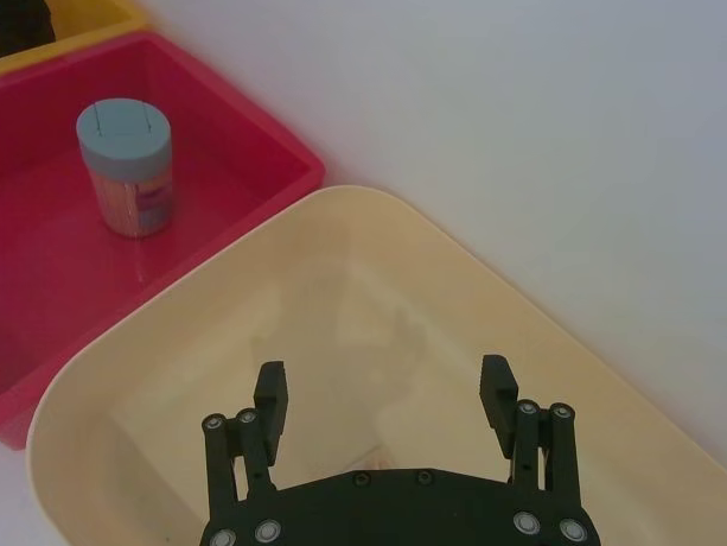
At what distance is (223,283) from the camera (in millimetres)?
266

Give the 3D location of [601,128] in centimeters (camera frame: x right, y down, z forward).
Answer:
(11.4, -6.9, 22.1)

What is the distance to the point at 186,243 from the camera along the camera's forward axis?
0.322 m

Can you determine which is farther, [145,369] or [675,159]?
[145,369]

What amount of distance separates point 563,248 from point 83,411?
0.270 m

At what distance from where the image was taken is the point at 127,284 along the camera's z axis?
11.74 inches

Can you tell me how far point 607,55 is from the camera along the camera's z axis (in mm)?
201

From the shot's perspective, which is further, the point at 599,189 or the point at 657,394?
the point at 657,394

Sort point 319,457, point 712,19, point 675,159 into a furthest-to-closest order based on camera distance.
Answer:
point 319,457
point 675,159
point 712,19

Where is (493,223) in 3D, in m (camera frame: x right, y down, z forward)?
(0.082, -0.031, 0.293)

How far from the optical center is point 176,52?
1.084 feet

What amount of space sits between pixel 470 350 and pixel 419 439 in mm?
71

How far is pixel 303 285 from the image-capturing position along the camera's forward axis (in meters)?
0.328

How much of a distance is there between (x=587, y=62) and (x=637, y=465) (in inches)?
9.88

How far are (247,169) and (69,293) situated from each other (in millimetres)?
144

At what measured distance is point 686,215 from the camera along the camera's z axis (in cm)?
21.8

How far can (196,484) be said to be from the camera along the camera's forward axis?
0.254m

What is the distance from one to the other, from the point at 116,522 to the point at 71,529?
55 mm

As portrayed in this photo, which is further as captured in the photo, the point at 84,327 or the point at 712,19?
the point at 84,327

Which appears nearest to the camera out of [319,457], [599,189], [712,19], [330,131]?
[712,19]

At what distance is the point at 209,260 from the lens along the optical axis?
24.0 cm

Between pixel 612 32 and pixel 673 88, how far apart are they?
0.113ft

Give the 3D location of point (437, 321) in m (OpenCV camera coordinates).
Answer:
(0.052, 0.034, 0.332)
